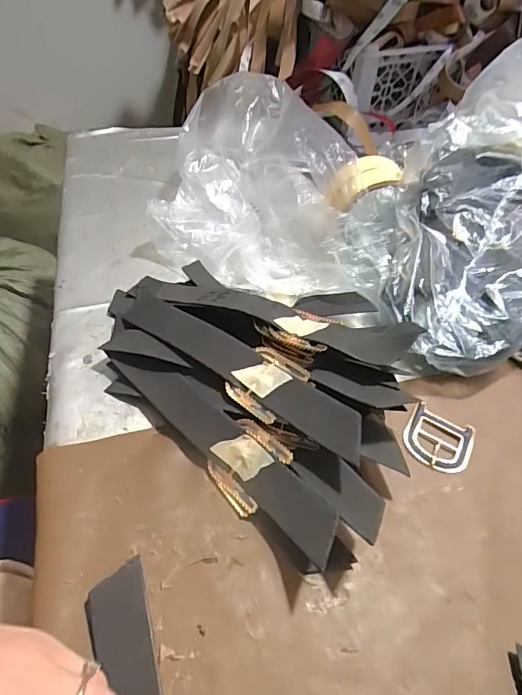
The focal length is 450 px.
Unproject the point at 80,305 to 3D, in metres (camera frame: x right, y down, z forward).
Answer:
(-0.173, -0.040, 0.419)

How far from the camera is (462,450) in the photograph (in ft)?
1.15

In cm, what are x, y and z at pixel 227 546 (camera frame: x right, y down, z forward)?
(-2.2, 12.7, 29.2)

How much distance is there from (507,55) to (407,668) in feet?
1.99

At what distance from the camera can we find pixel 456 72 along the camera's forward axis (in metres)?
0.65

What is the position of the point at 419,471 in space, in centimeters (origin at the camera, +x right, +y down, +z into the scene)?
(11.6, 9.1, 33.9)

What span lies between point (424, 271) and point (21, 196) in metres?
1.04

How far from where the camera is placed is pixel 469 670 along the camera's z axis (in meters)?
0.27

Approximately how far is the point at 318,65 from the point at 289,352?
54.5 centimetres

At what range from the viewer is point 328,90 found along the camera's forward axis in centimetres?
66.6

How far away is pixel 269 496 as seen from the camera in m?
0.30

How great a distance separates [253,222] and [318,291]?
0.10m

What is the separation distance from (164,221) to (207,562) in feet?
1.04

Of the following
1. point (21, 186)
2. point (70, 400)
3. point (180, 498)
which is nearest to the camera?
point (180, 498)

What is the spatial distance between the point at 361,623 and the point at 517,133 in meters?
0.47

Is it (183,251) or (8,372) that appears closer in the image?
(183,251)

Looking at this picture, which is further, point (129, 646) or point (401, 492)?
point (401, 492)

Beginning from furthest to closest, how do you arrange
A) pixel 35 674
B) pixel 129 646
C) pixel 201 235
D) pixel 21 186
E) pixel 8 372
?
pixel 21 186
pixel 8 372
pixel 201 235
pixel 129 646
pixel 35 674

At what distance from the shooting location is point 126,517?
29.8 cm

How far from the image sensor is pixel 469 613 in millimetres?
286

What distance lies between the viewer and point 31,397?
74.8 cm

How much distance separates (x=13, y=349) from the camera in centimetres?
75.1
